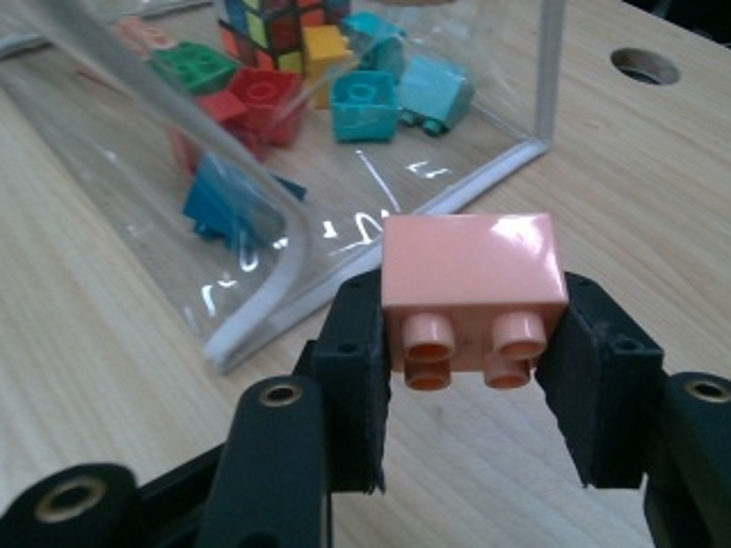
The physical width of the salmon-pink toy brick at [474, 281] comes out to 3.1 cm.
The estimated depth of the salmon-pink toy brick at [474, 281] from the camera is 8.6 cm.
